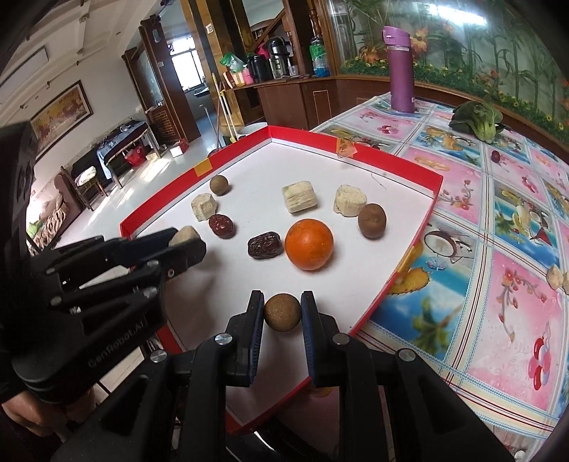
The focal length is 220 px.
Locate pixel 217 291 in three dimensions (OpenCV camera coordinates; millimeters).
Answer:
(-49, 38, 158)

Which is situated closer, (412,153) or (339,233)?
(339,233)

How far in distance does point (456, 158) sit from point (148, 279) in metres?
0.391

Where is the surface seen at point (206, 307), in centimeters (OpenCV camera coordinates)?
(-5.6, 5.0, 15.0)

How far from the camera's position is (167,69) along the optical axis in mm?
2237

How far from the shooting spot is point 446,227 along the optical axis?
0.166 meters

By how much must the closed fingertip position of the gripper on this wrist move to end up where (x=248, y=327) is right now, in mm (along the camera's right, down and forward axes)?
(-15, 0, -43)

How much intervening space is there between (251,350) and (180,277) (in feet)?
0.413

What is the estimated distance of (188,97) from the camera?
3.364 m

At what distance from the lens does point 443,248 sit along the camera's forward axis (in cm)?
15.2

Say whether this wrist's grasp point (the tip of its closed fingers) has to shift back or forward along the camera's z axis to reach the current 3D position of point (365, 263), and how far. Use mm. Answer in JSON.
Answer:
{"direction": "forward", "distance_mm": 23}

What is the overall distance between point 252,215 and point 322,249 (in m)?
0.095

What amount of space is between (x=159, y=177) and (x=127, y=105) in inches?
104.58

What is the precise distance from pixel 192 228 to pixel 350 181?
0.167 meters

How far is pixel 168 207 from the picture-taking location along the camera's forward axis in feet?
0.841

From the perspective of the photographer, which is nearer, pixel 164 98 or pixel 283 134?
pixel 283 134

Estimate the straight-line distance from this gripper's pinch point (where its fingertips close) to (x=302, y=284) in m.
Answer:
0.024

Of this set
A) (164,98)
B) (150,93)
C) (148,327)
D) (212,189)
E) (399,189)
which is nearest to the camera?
(148,327)

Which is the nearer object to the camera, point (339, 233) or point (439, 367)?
point (439, 367)

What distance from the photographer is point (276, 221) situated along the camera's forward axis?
0.646ft

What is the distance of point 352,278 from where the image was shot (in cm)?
14.5

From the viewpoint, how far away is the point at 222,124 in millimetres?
2020

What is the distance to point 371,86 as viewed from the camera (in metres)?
1.003

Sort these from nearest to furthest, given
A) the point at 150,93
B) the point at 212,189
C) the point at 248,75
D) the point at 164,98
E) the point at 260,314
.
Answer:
the point at 260,314 < the point at 212,189 < the point at 248,75 < the point at 164,98 < the point at 150,93

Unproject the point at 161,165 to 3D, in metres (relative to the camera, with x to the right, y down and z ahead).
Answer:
(-1.746, -1.084, 2.709)

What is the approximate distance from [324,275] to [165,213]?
21.4 centimetres

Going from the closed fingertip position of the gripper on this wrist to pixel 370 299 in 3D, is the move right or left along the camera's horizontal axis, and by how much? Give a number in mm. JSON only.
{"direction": "right", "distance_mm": 57}
